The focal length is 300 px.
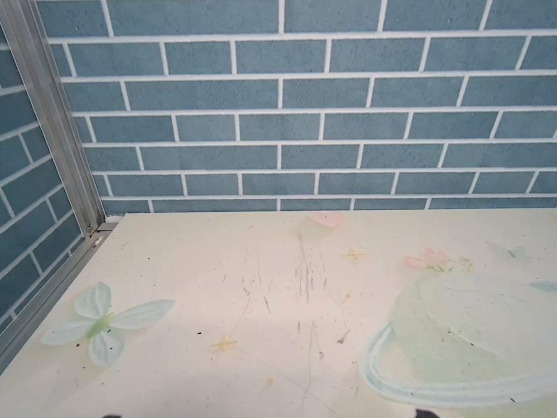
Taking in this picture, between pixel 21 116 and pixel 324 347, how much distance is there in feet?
1.48

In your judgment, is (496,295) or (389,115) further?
(389,115)

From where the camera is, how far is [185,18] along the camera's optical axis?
15.64 inches

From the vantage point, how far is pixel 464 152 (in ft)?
1.55

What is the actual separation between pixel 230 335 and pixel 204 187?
277mm

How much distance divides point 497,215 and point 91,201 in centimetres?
63.6

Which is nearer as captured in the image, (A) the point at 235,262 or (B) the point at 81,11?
(A) the point at 235,262

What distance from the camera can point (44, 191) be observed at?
0.41 m

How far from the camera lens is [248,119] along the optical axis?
0.45 meters

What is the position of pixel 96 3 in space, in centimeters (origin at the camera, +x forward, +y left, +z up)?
(38.7, 22.3, 23.1)

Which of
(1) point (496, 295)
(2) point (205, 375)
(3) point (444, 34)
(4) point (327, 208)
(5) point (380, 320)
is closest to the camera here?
(2) point (205, 375)

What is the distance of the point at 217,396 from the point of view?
8.38 inches

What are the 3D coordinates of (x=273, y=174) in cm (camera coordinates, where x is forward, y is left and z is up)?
(48.4, 1.0, 4.7)

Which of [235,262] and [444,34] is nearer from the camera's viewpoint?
[235,262]

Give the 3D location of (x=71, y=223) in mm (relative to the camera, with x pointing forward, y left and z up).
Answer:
(460, 329, -22)

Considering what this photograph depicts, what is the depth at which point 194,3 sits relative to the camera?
391 millimetres

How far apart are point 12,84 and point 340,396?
0.49m

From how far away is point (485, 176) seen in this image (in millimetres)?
493

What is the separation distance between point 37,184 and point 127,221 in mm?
121

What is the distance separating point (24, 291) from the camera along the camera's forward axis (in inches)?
14.19

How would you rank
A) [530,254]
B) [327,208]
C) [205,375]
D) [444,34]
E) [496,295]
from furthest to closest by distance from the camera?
[327,208]
[444,34]
[530,254]
[496,295]
[205,375]

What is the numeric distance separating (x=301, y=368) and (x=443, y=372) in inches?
4.57

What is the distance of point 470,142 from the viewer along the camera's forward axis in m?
0.47
